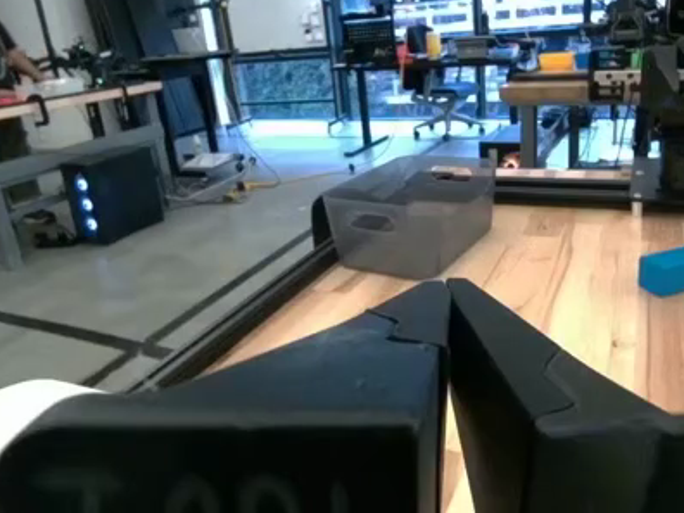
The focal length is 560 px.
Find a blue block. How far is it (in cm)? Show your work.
Location: (674, 270)
Opposite edges: (673, 249), (681, 291)
Span in the image = √((681 − 673)² + (291 − 249)²) = 43 px
Physical span ≈ 4.0 cm
Depth = focal length × physical span ÷ span in the image = 560 × 4.0 ÷ 43 = 52.1 cm
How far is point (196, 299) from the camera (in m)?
2.541
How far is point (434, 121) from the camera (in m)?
4.746
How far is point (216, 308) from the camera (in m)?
2.447
